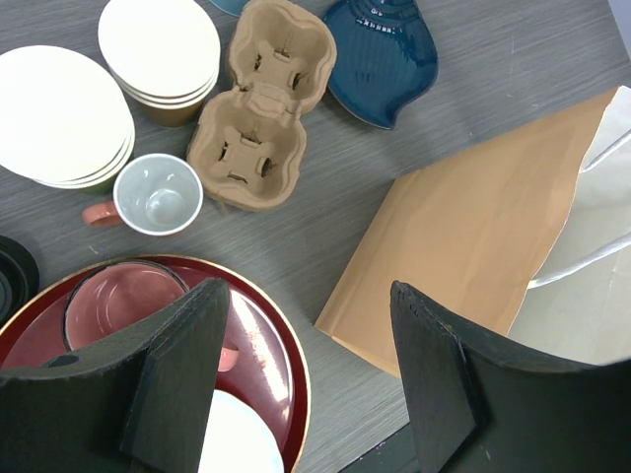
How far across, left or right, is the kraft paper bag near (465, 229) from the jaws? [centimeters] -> right by 11.1 cm
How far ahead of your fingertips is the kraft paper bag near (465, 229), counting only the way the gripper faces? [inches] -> approximately 3.9 in
